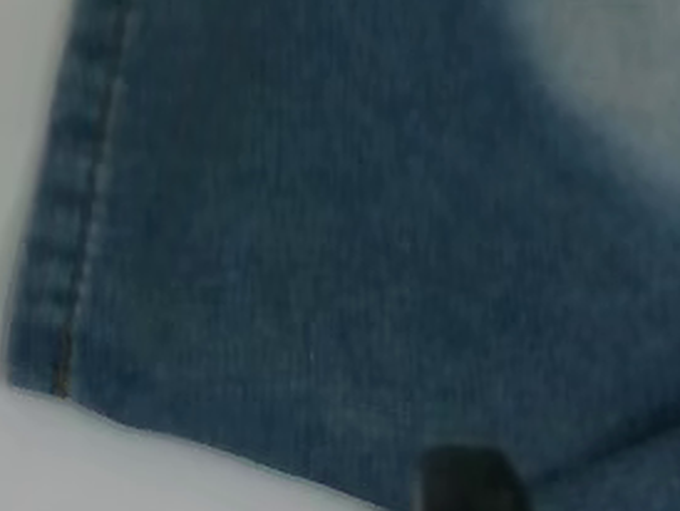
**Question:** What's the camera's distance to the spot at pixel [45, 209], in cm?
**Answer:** 37.6 cm

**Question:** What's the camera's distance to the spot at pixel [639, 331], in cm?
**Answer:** 40.4 cm

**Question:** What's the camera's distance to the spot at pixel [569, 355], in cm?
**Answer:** 39.5 cm

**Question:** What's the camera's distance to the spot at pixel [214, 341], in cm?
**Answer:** 37.3 cm

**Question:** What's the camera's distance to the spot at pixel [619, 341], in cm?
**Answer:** 40.1 cm

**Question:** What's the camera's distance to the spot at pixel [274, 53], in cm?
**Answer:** 40.1 cm

